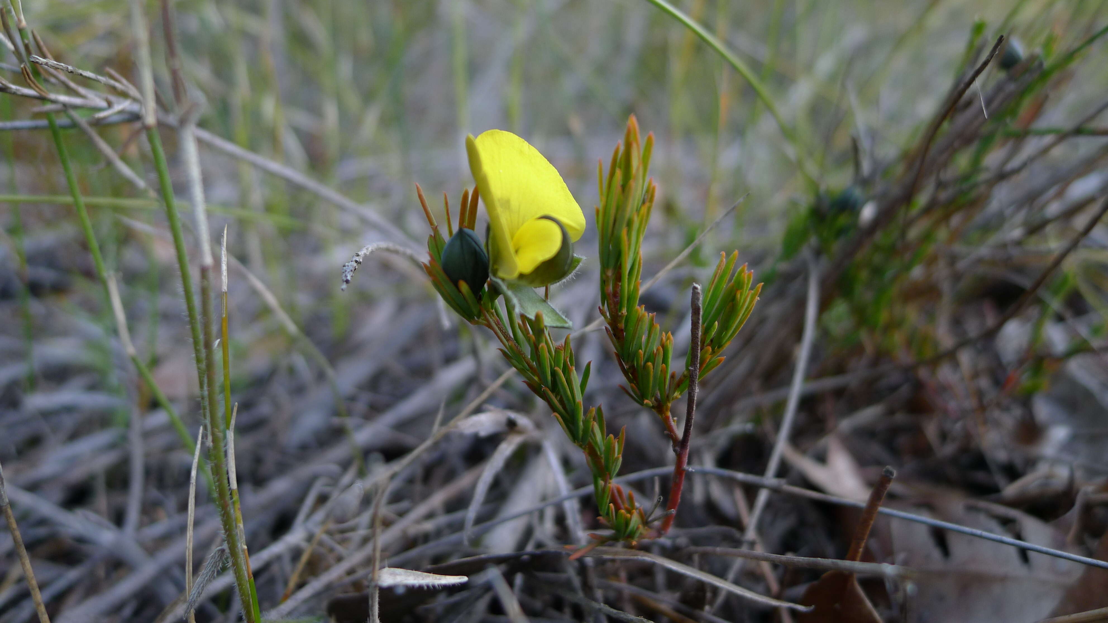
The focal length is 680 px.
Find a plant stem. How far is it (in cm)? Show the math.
Location: (688, 412)
Endpoints: (666, 532), (699, 284)
Apparent size = √((699 − 666)² + (532 − 284)²) = 250 px
Actual size ≈ 3.0 cm
Depth = focal length × actual size / apparent size = 680 × 3.0 / 250 = 8.2 cm
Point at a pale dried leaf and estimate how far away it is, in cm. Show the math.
Location: (417, 579)
Endpoints: (378, 578), (468, 581)
Apparent size = √((468 − 378)² + (581 − 578)²) = 90 px
Actual size ≈ 1.1 cm
Depth = focal length × actual size / apparent size = 680 × 1.1 / 90 = 8.3 cm
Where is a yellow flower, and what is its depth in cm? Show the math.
Location: (524, 208)
Endpoints: (493, 130), (552, 282)
Apparent size = √((552 − 493)² + (282 − 130)²) = 163 px
Actual size ≈ 1.7 cm
Depth = focal length × actual size / apparent size = 680 × 1.7 / 163 = 7.1 cm
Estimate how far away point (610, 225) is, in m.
0.069
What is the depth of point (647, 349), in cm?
7.5
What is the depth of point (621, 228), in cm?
6.8
